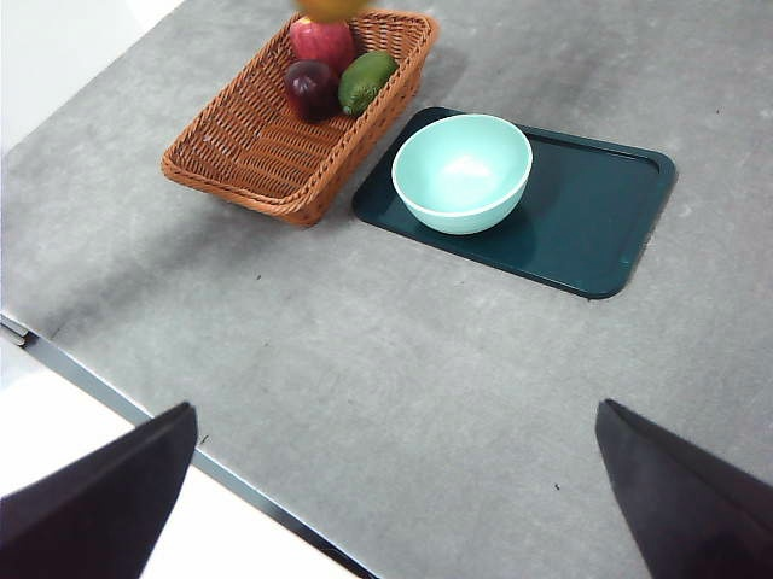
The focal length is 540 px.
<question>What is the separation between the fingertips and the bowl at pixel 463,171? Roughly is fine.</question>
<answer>42 centimeters</answer>
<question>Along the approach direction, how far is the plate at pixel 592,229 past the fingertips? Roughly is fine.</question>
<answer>35 centimeters</answer>
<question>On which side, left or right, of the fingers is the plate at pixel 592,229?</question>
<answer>right</answer>
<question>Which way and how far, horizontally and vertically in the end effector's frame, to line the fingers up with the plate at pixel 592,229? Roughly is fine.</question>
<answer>17 centimeters right; 5 centimeters down</answer>
